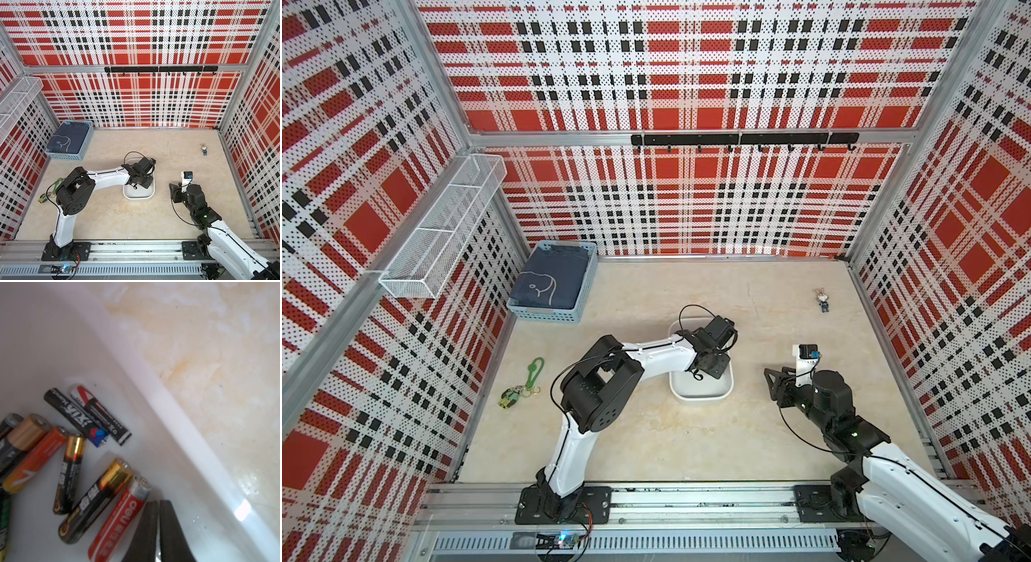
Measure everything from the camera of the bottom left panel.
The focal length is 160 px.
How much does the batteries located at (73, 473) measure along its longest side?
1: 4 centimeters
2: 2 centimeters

1

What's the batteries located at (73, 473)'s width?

1 centimeter

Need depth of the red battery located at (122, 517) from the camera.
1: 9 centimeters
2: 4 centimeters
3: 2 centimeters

1

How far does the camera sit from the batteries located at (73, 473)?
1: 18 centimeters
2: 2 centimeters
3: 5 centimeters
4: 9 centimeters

4

